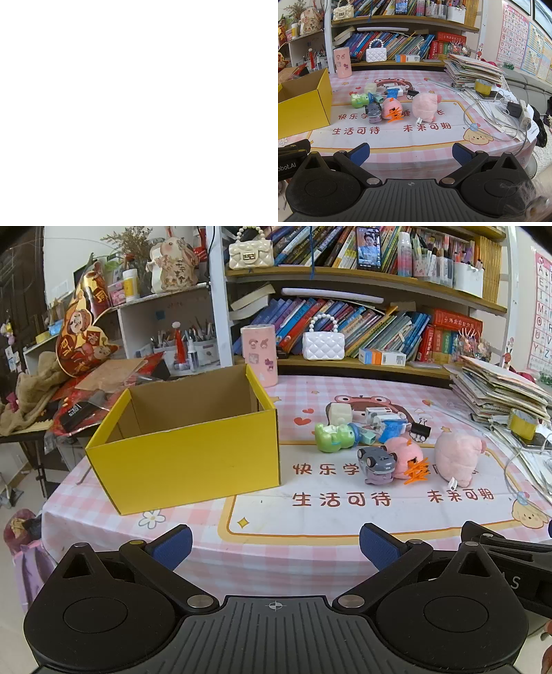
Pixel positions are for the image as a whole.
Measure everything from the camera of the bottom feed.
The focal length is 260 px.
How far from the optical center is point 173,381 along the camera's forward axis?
0.439m

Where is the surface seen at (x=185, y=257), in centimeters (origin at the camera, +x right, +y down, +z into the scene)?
(-27.2, -61.9, 54.9)

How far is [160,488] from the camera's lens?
313 mm

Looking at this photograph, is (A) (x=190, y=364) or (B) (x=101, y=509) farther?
(A) (x=190, y=364)

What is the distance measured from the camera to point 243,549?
0.280 metres

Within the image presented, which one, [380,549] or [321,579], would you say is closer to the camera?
[380,549]

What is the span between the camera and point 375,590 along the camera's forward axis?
6.4 cm

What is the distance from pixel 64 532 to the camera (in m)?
0.338

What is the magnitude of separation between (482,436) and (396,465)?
0.328 metres

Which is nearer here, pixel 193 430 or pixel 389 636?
pixel 389 636

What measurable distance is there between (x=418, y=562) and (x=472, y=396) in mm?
701

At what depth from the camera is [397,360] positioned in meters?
0.695

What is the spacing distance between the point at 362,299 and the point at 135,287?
0.764 meters

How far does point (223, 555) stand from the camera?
280 millimetres

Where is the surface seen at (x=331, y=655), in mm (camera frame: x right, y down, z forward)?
(11, 40, 42)

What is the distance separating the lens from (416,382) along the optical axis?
0.720 metres

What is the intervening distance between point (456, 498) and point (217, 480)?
0.349m
